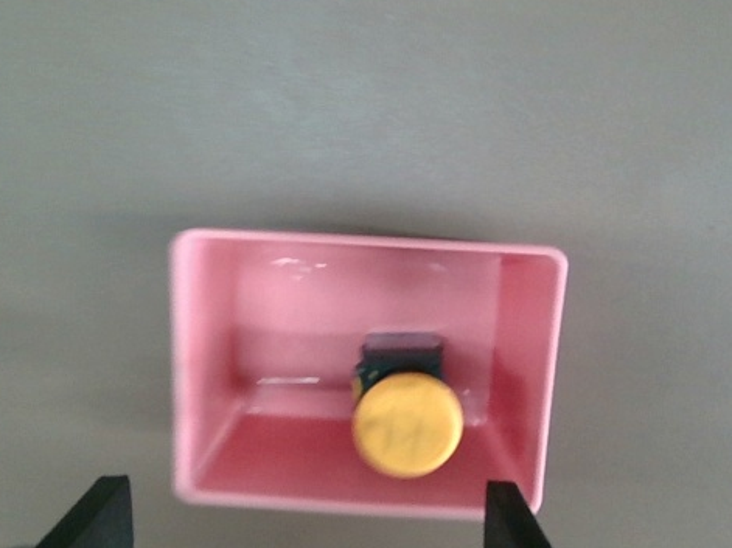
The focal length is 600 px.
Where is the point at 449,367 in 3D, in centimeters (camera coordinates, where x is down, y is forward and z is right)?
(4.7, 30.1, 4.2)

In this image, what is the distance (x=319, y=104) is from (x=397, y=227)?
2.68 inches

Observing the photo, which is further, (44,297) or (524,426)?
(44,297)

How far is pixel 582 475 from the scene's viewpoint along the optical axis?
31.2cm

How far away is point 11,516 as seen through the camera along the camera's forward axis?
0.318 metres

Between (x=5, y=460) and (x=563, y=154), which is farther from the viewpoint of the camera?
(x=5, y=460)

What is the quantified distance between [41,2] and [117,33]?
0.038 metres

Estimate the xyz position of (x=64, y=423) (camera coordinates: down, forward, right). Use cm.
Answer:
(7.8, 30.9, -15.8)

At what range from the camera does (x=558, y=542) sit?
1.047 feet

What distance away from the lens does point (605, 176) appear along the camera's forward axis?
0.286 metres

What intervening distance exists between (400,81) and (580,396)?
0.588 ft

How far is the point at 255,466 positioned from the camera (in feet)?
0.866

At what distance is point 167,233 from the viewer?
29.1 cm

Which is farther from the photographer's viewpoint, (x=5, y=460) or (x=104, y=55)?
(x=5, y=460)

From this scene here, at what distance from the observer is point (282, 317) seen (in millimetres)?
298

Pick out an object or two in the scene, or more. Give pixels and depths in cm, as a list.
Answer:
- yellow button [403,423]: 22.1 cm
- pink box [204,368]: 24.9 cm

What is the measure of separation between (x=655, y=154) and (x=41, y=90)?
0.955ft

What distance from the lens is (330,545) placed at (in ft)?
1.051
